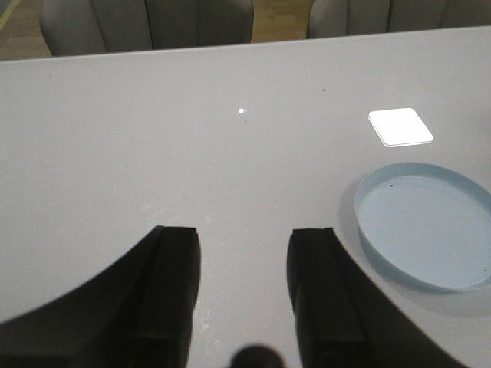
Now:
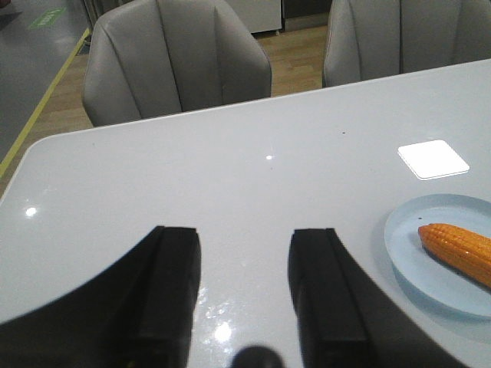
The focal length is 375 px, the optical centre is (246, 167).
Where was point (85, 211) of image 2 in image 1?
[38, 151]
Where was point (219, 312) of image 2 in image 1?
hidden
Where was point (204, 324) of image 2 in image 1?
hidden
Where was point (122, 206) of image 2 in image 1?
[80, 148]
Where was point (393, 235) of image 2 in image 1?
[363, 201]
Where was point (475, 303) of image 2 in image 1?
[436, 275]
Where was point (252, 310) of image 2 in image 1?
[213, 267]
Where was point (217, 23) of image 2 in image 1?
out of view
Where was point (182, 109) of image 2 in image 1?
[152, 46]
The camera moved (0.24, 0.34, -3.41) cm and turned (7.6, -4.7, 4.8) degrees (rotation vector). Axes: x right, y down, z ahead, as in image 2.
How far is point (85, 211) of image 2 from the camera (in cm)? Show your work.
Match in image 1: (38, 151)
Lens distortion: small
Corrected for the turn = (38, 151) rotated by (-7.6, 4.7, -4.8) degrees = (77, 216)
Disparity in x = 77 - 85 = -8 px, too small to triangulate
Depth ≈ 61.4 cm
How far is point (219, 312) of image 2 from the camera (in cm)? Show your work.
Match in image 1: hidden, so can't triangulate
Depth ≈ 44.5 cm
